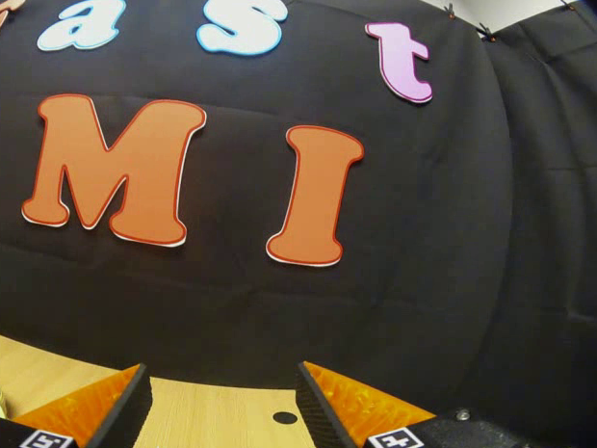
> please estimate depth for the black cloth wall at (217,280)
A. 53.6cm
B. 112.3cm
A
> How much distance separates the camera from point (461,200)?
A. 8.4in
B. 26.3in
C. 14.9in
B
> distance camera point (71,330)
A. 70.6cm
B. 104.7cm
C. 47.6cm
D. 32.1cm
C
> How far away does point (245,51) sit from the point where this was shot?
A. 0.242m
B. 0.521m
B
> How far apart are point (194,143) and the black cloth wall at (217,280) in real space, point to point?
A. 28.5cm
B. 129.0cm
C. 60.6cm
A
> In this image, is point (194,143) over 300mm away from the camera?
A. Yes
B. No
A
